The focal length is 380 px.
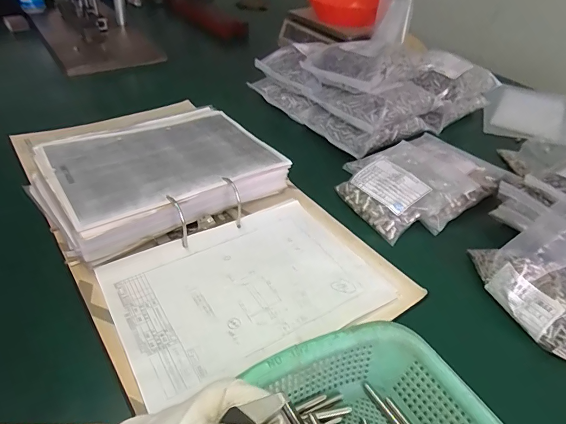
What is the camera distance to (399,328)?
339 millimetres

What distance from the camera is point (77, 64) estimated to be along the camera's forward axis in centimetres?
85.8

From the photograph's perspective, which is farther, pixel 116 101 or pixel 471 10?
pixel 471 10

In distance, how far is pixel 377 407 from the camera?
35.6 centimetres

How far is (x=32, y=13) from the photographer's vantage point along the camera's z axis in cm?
101.0

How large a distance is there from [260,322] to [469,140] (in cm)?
65.0

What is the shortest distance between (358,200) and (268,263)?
0.606 feet

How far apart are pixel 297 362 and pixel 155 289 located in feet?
0.671

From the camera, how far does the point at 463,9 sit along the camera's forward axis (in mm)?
1508

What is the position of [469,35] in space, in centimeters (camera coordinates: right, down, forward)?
(72.5, -68.8, 155.1)

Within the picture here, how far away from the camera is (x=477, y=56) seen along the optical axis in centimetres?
157.9

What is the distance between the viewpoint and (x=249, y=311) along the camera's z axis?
43.0 centimetres

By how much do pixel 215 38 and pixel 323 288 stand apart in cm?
86.0

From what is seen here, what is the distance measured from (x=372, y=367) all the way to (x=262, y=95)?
63.9 cm

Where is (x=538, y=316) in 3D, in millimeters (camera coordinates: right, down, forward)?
(277, 114, 426)

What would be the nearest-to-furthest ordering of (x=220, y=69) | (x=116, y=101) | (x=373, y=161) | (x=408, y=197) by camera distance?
(x=408, y=197) < (x=373, y=161) < (x=116, y=101) < (x=220, y=69)

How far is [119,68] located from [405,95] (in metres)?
0.643

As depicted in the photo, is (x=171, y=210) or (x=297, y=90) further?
(x=297, y=90)

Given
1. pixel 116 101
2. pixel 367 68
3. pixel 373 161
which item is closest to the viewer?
pixel 373 161

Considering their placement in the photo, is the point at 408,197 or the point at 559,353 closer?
the point at 559,353

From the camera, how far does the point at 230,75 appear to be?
40.83 inches

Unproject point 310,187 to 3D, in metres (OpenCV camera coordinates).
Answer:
(0.062, -0.054, 0.874)

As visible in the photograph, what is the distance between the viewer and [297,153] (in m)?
0.837
